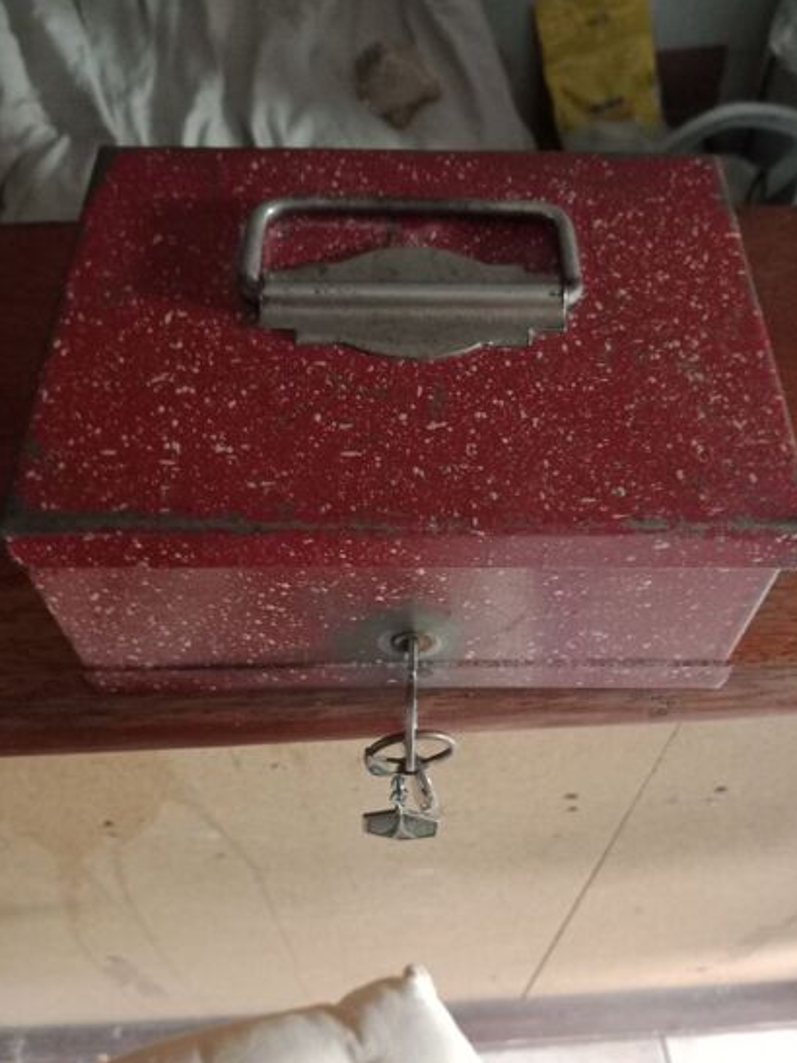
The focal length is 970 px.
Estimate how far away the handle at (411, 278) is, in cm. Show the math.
Edges: (240, 276), (582, 282)
Physical span ≈ 10.4 cm
Span in the image = √((582 - 240)² + (282 - 276)²) = 342 px
Distance = focal length · physical span / span in the image = 970 · 10.4 / 342 = 29.5 cm
